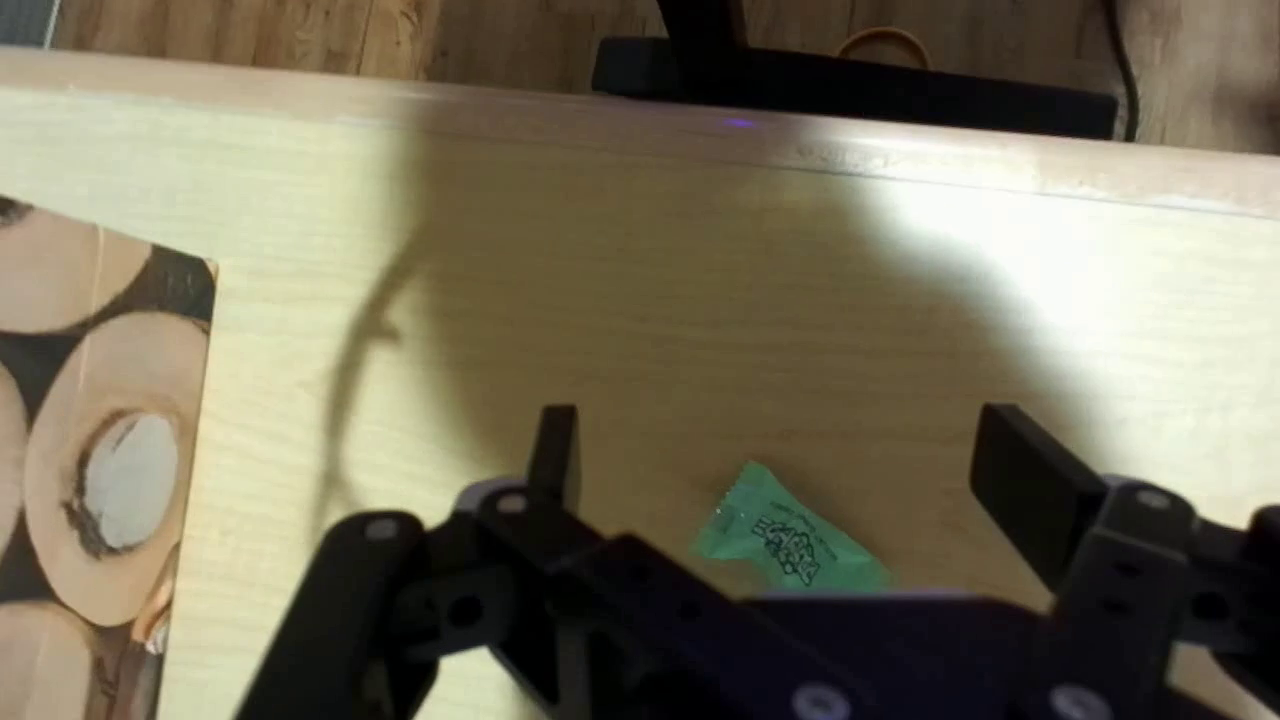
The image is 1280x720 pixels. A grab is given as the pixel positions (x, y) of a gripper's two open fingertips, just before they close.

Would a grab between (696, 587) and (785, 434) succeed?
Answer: Yes

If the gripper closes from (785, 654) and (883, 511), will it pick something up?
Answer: No

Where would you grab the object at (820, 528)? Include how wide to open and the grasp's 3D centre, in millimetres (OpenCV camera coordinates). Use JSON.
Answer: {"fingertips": [[723, 602], [830, 470]], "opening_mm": 57, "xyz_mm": [44, 58, 245]}

